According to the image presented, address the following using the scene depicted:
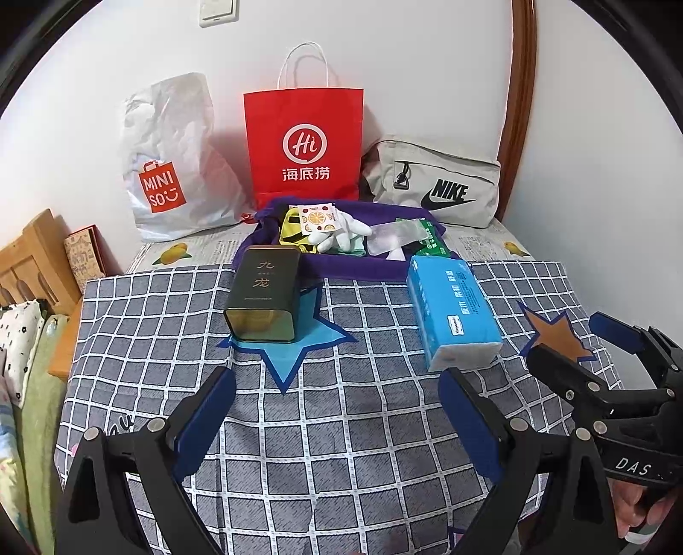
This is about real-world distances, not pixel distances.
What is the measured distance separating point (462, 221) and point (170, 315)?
61.0 centimetres

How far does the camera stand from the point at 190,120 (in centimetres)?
31.4

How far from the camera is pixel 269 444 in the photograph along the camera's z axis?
0.221m

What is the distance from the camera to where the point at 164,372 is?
0.261 metres

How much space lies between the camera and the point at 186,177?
14.41 inches

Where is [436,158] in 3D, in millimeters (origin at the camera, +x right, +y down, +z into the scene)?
(216, -302, 488)

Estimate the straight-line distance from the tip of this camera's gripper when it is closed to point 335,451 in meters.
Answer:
0.144

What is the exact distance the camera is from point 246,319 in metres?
0.282

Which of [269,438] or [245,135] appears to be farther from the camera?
[245,135]

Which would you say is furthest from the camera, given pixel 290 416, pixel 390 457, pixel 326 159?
pixel 326 159

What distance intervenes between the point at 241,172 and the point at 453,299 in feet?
1.760

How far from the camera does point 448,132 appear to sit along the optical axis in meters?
0.568

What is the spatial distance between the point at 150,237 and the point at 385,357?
0.525 meters

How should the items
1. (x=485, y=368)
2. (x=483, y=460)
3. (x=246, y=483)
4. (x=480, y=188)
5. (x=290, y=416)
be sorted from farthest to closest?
(x=480, y=188), (x=485, y=368), (x=290, y=416), (x=246, y=483), (x=483, y=460)

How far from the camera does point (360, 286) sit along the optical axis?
385mm

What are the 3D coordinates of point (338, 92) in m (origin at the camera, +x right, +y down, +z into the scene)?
(0.003, -0.376, 0.374)

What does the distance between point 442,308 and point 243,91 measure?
594 millimetres

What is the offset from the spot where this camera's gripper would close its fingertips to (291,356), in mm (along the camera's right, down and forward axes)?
(-53, 35, 170)

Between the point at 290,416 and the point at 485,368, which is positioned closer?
the point at 290,416

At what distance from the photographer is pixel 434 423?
0.795 ft

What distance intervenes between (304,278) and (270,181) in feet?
0.823

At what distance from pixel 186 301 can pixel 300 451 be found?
0.264 m

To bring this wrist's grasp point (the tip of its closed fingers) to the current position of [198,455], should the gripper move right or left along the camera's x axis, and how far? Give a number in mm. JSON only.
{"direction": "left", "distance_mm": 47}

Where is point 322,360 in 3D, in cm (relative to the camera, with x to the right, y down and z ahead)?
(-1.7, 7.3, 29.7)

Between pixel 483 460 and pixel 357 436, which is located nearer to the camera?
pixel 483 460

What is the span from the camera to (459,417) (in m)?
0.087

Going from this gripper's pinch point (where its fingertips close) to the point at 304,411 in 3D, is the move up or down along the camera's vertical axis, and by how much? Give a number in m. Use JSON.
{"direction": "down", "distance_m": 0.081}
